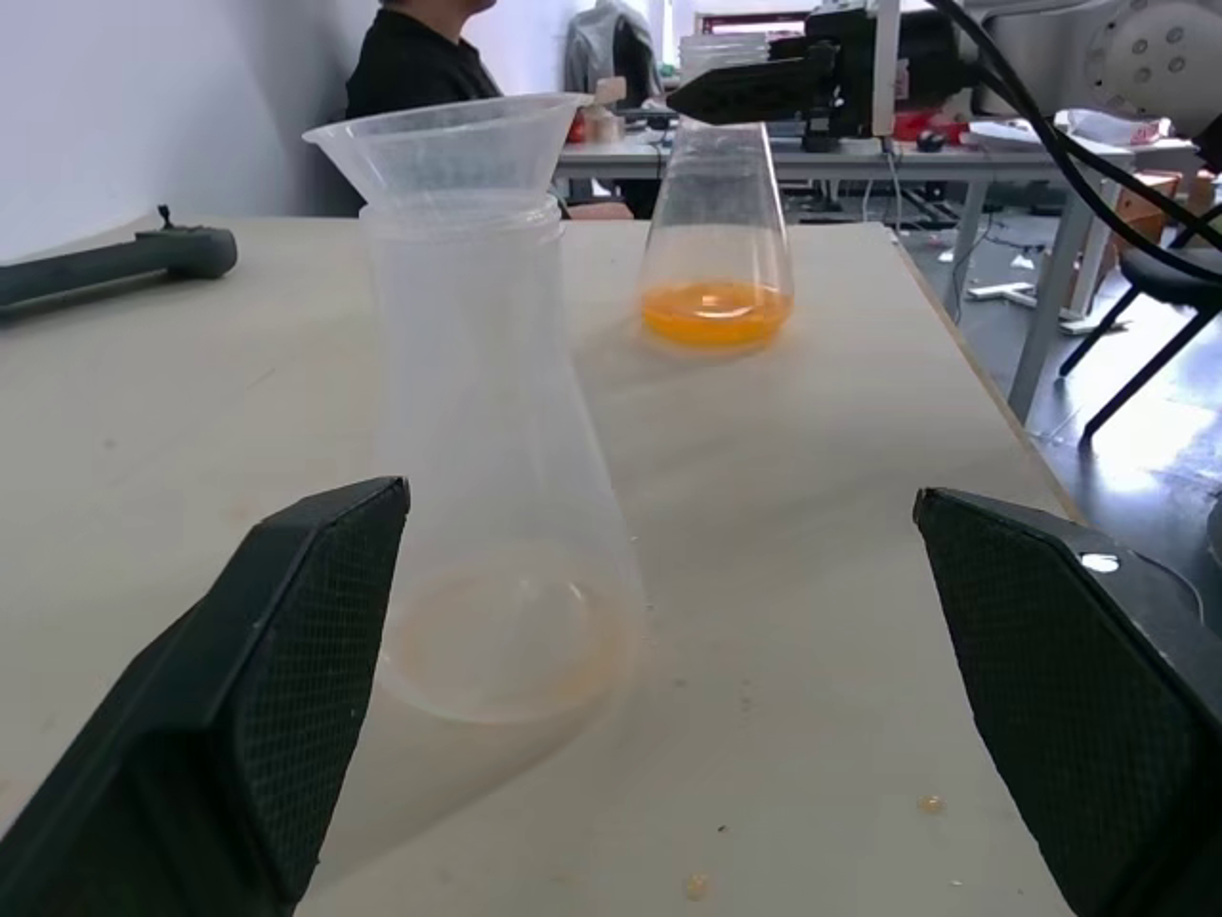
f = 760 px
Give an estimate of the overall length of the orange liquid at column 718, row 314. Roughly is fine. Best guess, 85mm.
